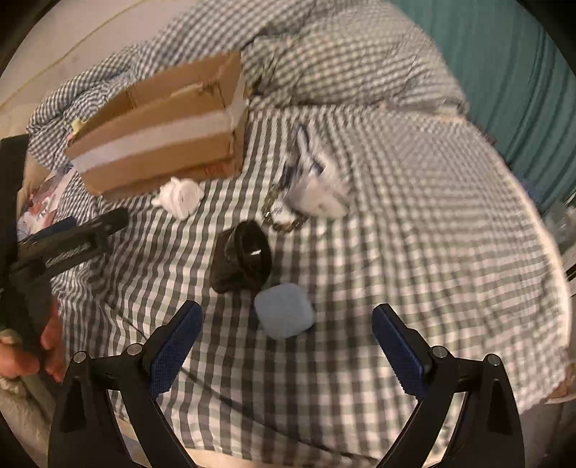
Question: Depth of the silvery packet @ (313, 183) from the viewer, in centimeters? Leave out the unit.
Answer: 19.9

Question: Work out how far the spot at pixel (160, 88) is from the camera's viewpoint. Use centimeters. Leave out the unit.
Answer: 32.0

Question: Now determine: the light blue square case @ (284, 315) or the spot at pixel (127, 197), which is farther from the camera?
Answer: spot at pixel (127, 197)

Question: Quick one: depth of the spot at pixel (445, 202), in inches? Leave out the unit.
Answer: 9.8

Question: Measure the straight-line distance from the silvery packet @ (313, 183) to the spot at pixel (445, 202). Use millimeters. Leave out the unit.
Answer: 203

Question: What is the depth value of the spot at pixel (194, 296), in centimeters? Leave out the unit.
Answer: 21.6

